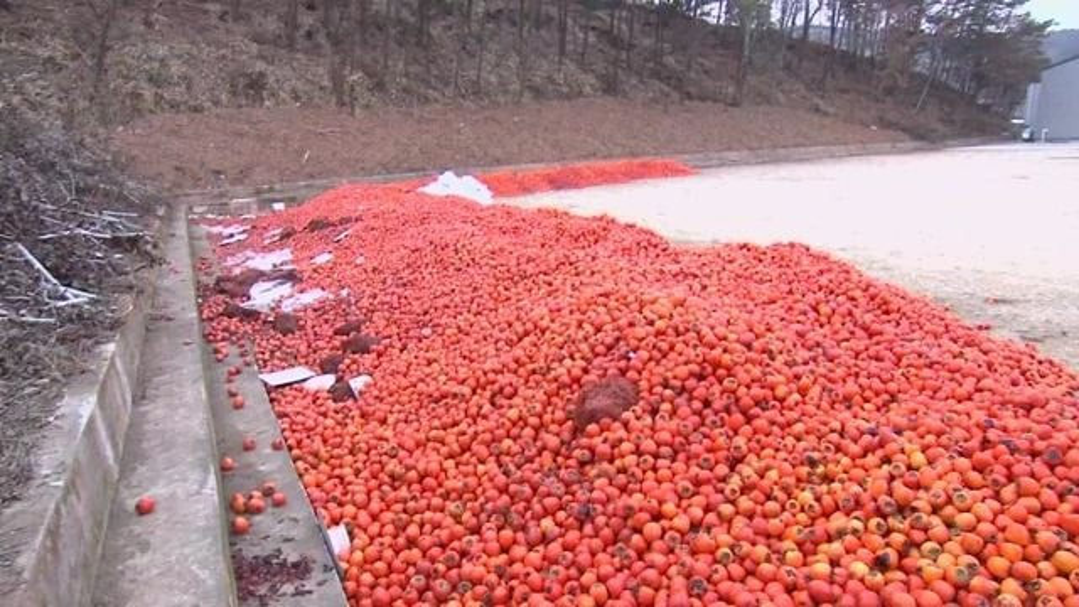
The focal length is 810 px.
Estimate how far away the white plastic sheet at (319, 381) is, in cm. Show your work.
Edges: (303, 383), (335, 383)
Physical span ~ 18.0 cm
Apparent span = 335 - 303 = 32 px
Depth = focal length * physical span / apparent span = 810 * 18.0 / 32 = 455.6 cm
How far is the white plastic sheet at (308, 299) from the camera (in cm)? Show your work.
Edges: (280, 309), (327, 291)
Physical span ~ 38.7 cm
Apparent span = sqrt((327 - 280)**2 + (309 - 291)**2) = 50 px
Depth = focal length * physical span / apparent span = 810 * 38.7 / 50 = 626.9 cm
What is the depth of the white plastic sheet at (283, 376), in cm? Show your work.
Edges: (262, 381), (314, 370)
Physical span ~ 30.4 cm
Apparent span = sqrt((314 - 262)**2 + (381 - 370)**2) = 53 px
Depth = focal length * physical span / apparent span = 810 * 30.4 / 53 = 464.6 cm
